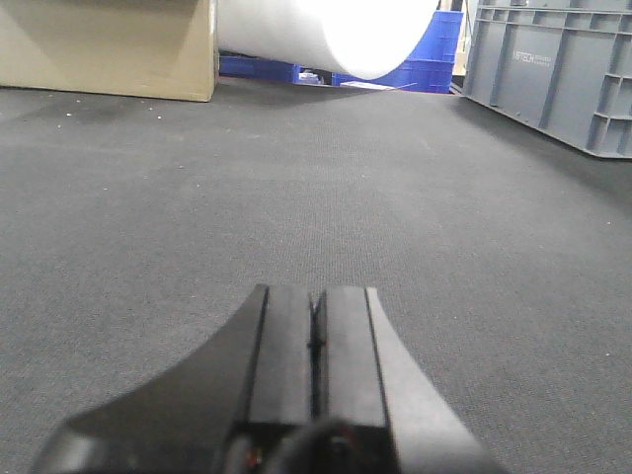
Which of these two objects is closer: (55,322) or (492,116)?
(55,322)

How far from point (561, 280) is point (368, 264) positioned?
169 millimetres

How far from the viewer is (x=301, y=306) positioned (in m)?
0.10

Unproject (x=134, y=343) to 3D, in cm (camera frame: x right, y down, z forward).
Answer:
(-10.8, 8.2, 31.4)

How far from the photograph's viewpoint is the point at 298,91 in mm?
1196

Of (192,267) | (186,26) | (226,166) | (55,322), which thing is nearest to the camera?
(55,322)

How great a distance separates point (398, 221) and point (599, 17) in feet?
1.86

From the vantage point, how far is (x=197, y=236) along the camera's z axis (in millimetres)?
457

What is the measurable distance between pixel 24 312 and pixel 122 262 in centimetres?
8.6

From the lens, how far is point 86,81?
0.98 metres

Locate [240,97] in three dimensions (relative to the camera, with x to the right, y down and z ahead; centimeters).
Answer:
(-14.1, -26.0, 107.6)

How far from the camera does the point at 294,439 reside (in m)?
0.07

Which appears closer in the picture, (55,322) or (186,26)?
(55,322)

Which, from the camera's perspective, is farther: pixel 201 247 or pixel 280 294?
pixel 201 247

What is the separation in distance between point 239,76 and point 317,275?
1.05 meters

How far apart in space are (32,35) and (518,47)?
97.7 centimetres

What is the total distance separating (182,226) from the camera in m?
0.47

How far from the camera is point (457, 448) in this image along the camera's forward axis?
6.3 centimetres

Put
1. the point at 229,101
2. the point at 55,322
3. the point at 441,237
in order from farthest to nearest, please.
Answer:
the point at 229,101 > the point at 441,237 > the point at 55,322

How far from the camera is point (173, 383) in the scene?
0.238 feet

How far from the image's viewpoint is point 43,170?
1.930ft

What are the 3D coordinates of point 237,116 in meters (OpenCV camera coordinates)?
(-0.125, -0.186, 0.916)

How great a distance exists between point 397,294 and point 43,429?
25.3cm
